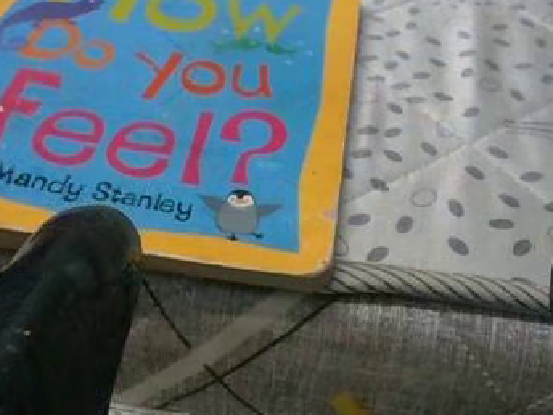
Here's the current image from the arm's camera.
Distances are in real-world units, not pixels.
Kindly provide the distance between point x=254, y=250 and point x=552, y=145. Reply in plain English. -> Best guess: 13.6 cm.
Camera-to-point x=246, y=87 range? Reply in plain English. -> 26.2 cm or so.
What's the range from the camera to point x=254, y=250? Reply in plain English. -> The camera is 21.0 cm from point x=254, y=250.
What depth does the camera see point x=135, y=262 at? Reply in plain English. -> 10.1 cm.
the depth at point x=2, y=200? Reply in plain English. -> About 21.3 cm from the camera.
